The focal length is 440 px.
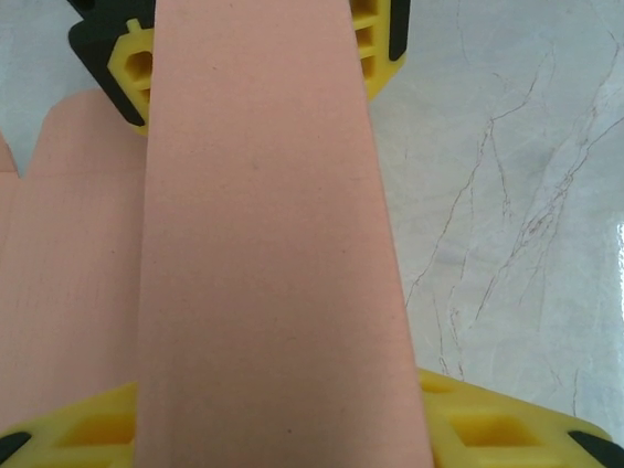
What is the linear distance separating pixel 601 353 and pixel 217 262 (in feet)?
0.462

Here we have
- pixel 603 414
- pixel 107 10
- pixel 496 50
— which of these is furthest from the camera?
pixel 496 50

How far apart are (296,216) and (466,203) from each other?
0.401ft

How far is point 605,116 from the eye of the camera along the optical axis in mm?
175

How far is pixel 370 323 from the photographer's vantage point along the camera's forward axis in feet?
0.207

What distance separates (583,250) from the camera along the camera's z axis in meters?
0.159

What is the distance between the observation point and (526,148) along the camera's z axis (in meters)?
0.176

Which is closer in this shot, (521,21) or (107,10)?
(107,10)

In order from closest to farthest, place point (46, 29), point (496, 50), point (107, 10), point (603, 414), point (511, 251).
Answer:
point (107, 10) → point (603, 414) → point (511, 251) → point (496, 50) → point (46, 29)

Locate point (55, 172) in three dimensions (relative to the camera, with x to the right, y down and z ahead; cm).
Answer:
(-11.9, -2.8, 19.5)

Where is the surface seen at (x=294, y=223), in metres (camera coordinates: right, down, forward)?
(-0.003, -0.002, 0.068)

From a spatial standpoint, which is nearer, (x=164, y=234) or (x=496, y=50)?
(x=164, y=234)

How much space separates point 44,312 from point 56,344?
0.015m

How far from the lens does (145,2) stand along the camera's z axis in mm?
119

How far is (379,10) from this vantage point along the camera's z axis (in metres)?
0.130

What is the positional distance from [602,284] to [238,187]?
143 mm

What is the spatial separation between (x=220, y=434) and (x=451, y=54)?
194 millimetres

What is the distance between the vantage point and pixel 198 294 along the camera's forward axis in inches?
2.50

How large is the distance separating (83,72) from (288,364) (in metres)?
0.246

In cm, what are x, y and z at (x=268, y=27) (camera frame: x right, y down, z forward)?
(-0.8, -4.0, 8.3)

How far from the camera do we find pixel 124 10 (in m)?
0.119

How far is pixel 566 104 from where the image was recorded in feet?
0.591
